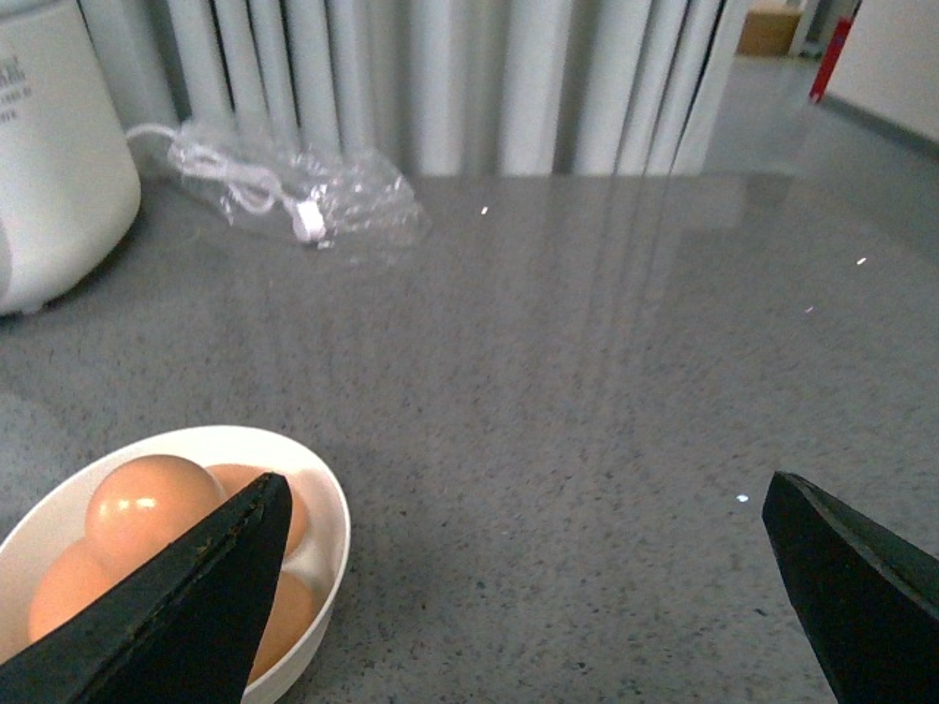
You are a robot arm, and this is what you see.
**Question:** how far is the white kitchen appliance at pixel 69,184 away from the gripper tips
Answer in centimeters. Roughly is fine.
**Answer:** 38

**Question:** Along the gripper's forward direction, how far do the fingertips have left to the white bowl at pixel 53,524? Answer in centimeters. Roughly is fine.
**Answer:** 8

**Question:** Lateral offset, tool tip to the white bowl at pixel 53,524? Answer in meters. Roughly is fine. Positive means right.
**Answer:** -0.16

